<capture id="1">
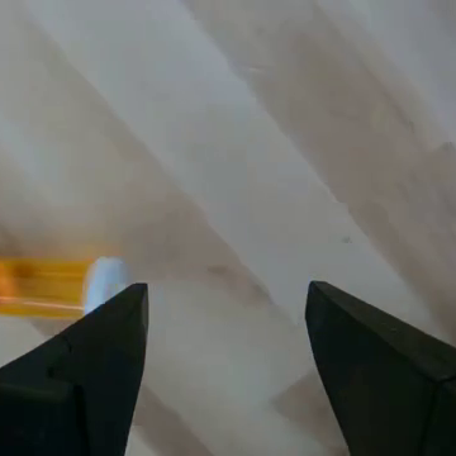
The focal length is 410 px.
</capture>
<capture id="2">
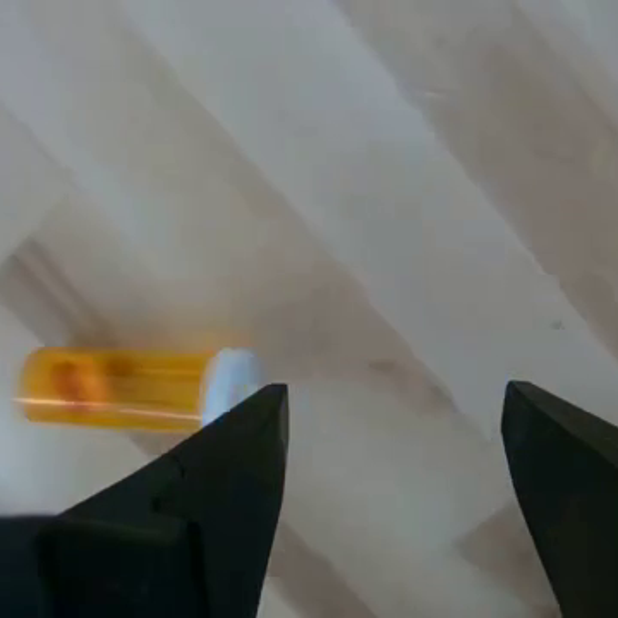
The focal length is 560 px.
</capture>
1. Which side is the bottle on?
left
